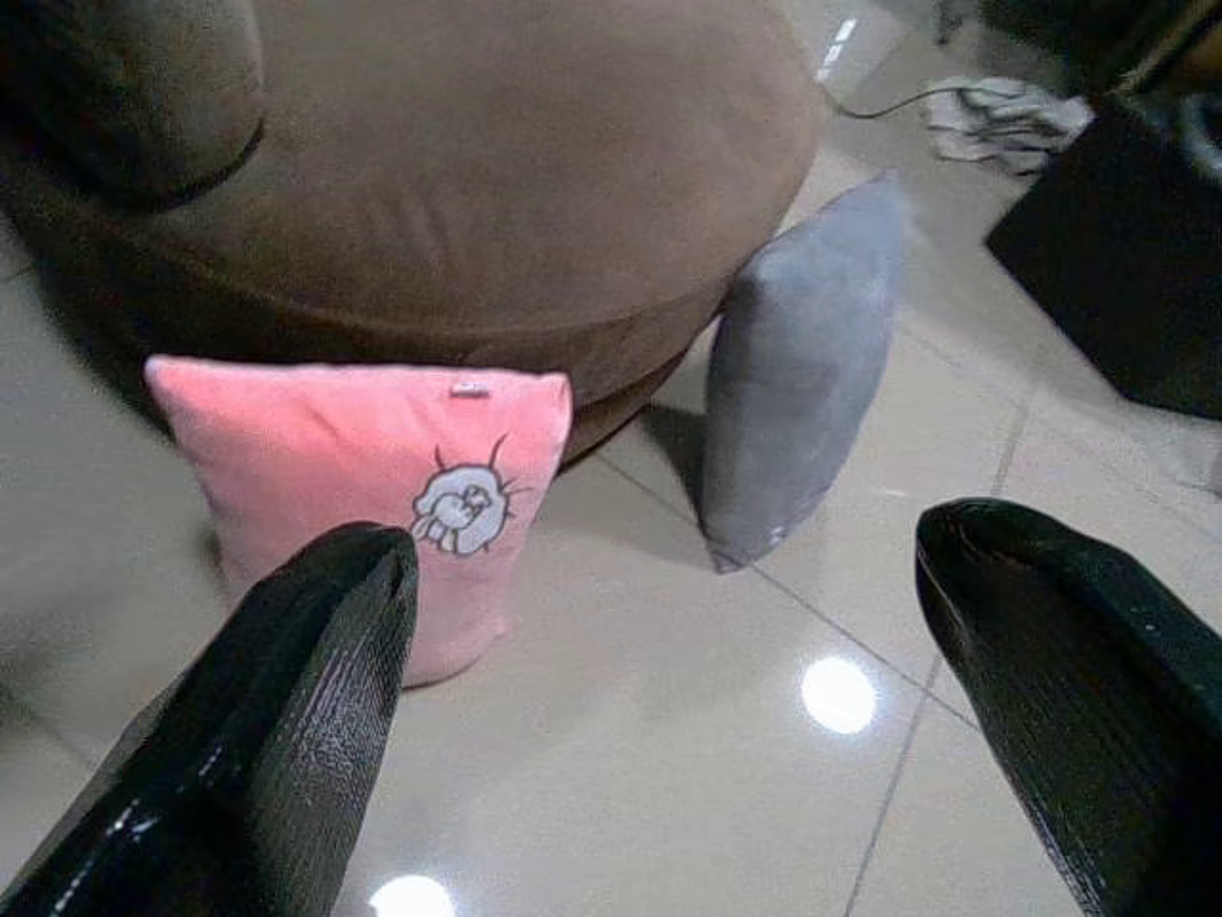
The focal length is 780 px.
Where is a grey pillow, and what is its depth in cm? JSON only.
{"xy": [804, 335], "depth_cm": 69.0}
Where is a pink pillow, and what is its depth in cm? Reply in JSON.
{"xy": [298, 449], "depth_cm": 48.8}
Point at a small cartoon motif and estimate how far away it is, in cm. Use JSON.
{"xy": [461, 507], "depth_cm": 53.7}
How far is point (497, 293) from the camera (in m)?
0.558
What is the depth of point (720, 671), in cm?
83.6
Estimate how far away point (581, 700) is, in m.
0.784
